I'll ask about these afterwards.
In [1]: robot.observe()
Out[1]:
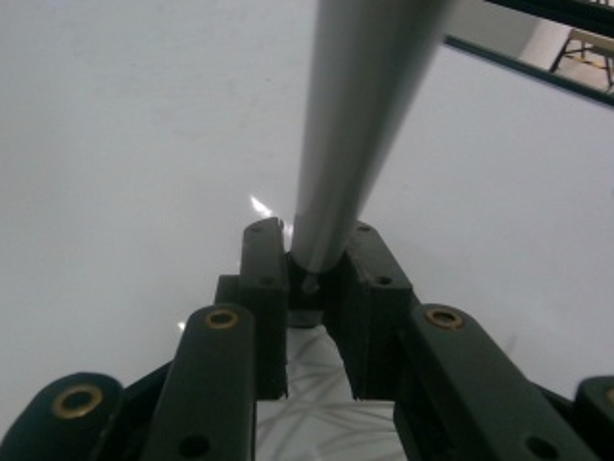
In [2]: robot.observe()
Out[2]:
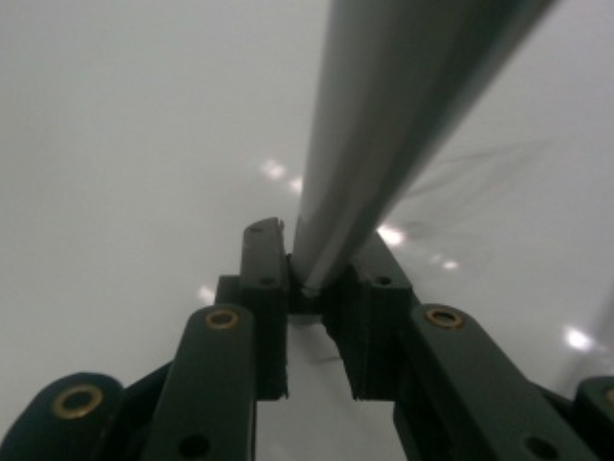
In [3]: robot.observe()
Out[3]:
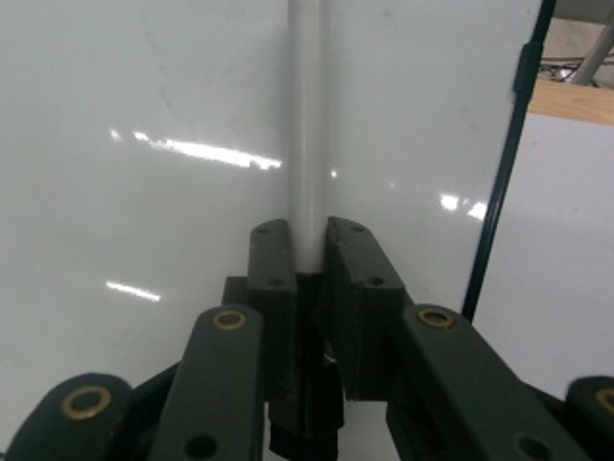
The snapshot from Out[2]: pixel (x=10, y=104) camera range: 0.193 m
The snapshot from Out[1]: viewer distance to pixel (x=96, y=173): 0.164 m
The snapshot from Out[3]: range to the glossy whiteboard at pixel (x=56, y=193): 0.119 m
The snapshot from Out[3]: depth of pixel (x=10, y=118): 0.122 m
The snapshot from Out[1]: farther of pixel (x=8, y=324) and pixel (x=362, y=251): pixel (x=8, y=324)
